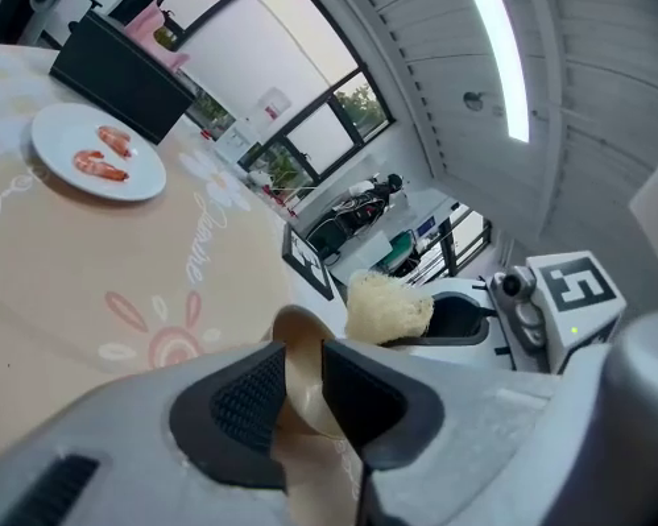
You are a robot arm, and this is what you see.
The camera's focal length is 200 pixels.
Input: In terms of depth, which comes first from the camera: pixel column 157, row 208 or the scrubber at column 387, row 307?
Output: the scrubber at column 387, row 307
